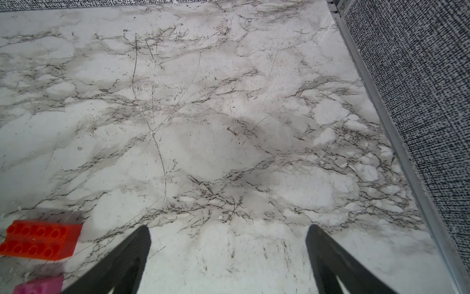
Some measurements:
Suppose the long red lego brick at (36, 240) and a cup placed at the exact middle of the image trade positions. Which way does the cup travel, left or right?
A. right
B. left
B.
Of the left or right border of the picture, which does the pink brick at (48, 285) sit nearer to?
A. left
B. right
A.
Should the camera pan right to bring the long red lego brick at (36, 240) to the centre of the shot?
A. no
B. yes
A.
